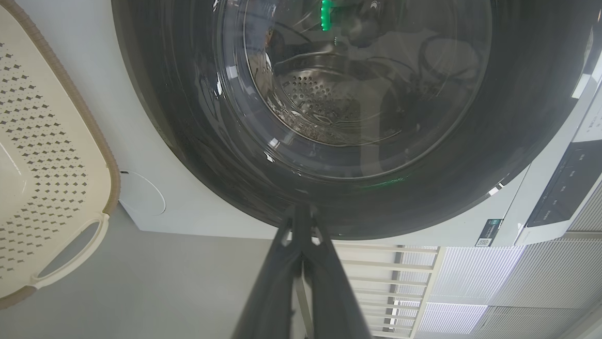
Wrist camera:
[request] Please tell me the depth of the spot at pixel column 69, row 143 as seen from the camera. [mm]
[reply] 329
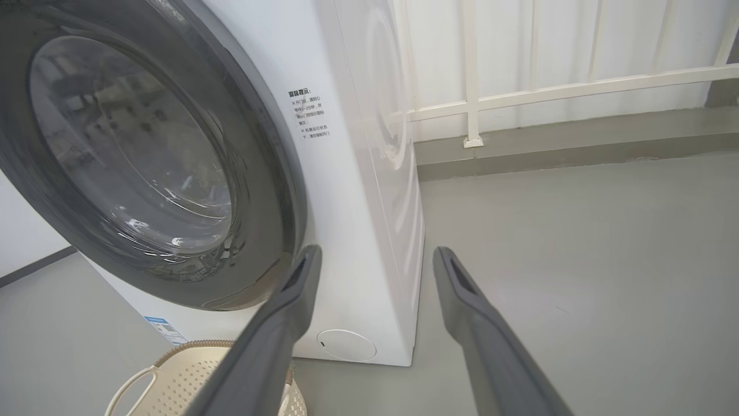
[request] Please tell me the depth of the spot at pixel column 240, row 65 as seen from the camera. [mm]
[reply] 243
